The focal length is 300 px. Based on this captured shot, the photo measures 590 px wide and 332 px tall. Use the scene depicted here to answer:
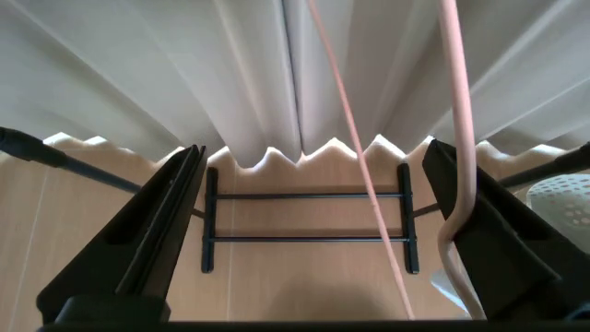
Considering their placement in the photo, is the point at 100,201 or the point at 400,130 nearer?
the point at 400,130

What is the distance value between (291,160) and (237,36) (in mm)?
638

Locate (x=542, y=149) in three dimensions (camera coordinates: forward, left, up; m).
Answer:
(1.181, -0.987, 0.060)

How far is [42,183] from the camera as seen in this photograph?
4.191 ft

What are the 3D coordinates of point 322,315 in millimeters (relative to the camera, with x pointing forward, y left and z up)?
(1064, -104, -534)

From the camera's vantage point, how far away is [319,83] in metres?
0.673

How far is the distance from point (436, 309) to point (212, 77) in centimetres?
105.1

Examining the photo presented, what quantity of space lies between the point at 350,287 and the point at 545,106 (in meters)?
0.820

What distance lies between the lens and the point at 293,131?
88.9 cm

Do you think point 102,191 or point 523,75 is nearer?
point 523,75

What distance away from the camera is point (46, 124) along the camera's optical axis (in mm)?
1101

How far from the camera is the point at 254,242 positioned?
3.780ft

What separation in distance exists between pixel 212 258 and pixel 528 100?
110.9cm

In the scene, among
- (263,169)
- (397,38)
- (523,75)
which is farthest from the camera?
(263,169)

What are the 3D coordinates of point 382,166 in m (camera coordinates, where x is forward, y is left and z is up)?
(1.210, -0.358, -0.004)

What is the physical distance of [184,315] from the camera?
1.089 m

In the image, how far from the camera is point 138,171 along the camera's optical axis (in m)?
1.265

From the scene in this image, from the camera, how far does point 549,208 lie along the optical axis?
1056 millimetres

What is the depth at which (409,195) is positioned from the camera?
113.6cm

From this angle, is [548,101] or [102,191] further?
[102,191]

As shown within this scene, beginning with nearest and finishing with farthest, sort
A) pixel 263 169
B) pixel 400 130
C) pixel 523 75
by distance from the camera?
pixel 523 75 → pixel 400 130 → pixel 263 169

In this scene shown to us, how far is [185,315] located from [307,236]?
52.8 cm

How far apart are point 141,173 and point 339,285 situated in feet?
3.002
